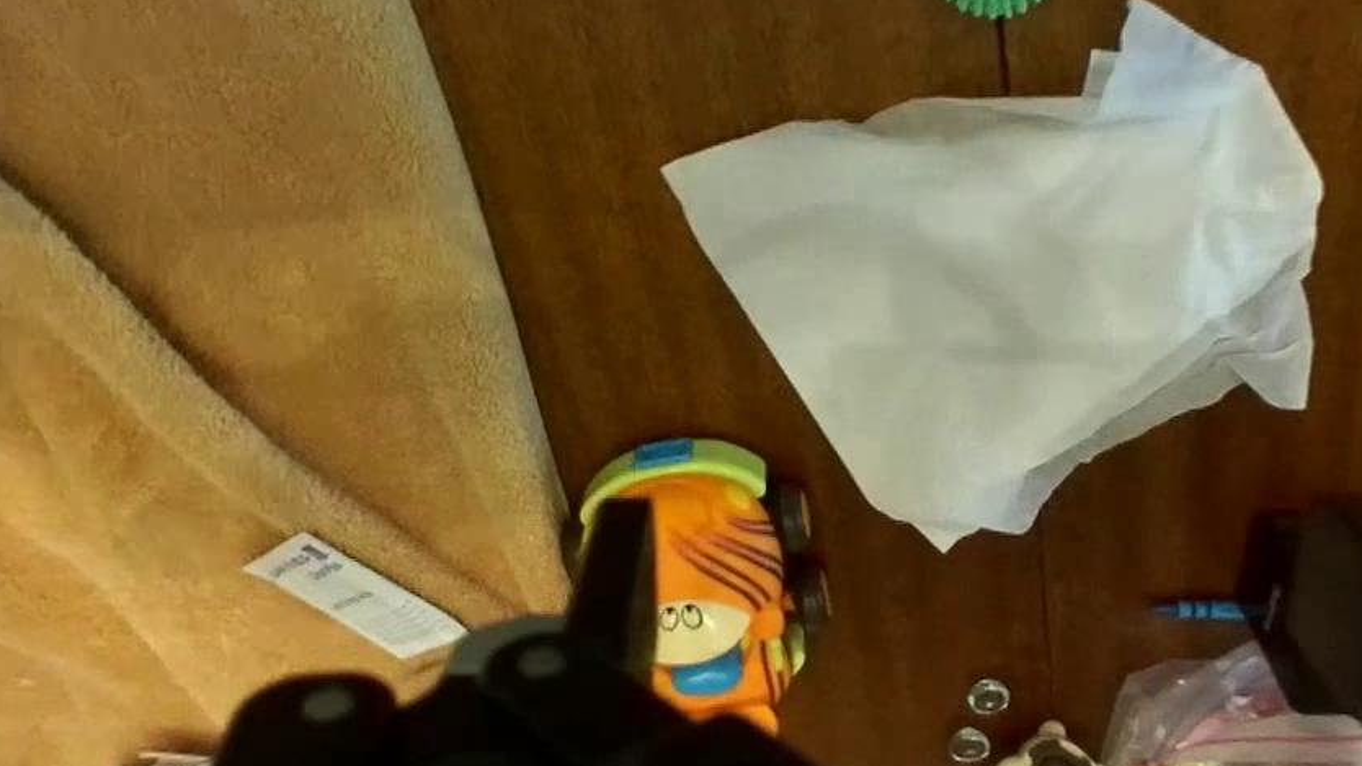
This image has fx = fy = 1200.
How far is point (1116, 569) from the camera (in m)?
0.515
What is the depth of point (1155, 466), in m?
0.486
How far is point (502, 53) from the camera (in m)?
0.395
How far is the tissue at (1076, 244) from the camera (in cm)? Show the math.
True size ~ 19.5 cm
Endpoints: (787, 373), (1302, 145)
Apparent size = sqrt((1302 - 787)**2 + (373 - 145)**2) = 563 px
Depth = focal length * true size / apparent size = 1200 * 19.5 / 563 = 41.6 cm
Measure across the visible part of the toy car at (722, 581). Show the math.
True size ~ 11.6 cm
Endpoints: (634, 449), (790, 683)
Apparent size = sqrt((790 - 634)**2 + (683 - 449)**2) = 281 px
